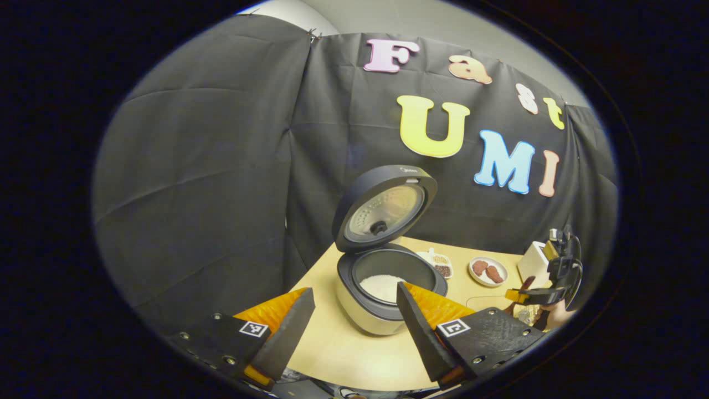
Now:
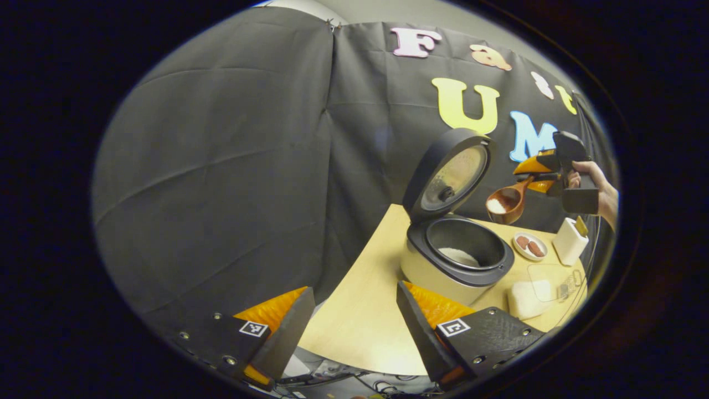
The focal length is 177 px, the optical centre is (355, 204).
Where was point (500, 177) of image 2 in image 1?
[461, 200]
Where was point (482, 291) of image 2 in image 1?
[398, 325]
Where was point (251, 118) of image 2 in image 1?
[214, 141]
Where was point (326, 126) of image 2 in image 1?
[287, 146]
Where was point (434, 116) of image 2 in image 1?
[394, 138]
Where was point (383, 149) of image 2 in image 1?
[341, 171]
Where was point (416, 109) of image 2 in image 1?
[376, 130]
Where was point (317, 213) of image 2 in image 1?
[276, 230]
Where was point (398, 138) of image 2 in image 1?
[356, 160]
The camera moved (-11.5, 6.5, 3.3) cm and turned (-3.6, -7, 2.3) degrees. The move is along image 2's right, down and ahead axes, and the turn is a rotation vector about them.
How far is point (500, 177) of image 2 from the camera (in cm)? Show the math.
Same point in image 1: (461, 200)
Lens distortion: too large to triangulate
Depth by eye ~ 66.6 cm
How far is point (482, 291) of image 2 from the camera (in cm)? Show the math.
Same point in image 1: (398, 325)
Lens distortion: too large to triangulate
Depth by eye ~ 25.0 cm
